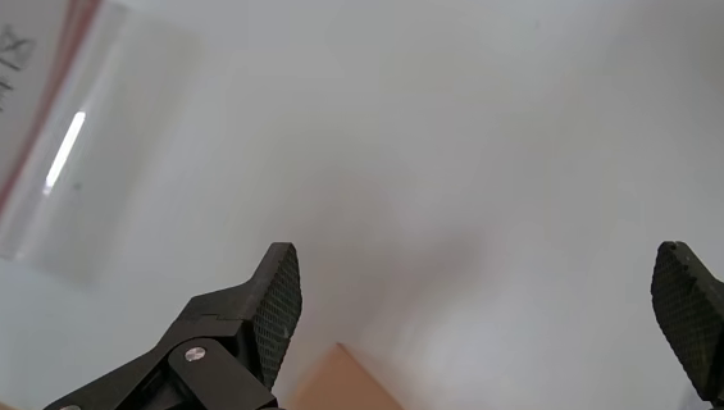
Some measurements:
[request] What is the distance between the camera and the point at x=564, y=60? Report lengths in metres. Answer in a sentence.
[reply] From the lens, the point at x=564, y=60 is about 0.424m away.
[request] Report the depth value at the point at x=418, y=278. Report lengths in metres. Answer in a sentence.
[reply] From where the picture was taken, the point at x=418, y=278 is about 0.412m away.
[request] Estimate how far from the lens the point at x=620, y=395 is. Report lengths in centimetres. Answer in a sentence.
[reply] The z-distance from the camera to the point at x=620, y=395 is 42.0cm.
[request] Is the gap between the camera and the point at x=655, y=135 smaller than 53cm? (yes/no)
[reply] yes
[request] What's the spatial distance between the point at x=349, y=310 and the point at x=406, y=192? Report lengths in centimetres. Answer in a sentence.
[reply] The point at x=406, y=192 lies at a distance from the point at x=349, y=310 of about 9.6cm.
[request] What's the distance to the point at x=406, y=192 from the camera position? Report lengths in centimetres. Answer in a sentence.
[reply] The estimated depth of the point at x=406, y=192 from the camera is 41.4cm.
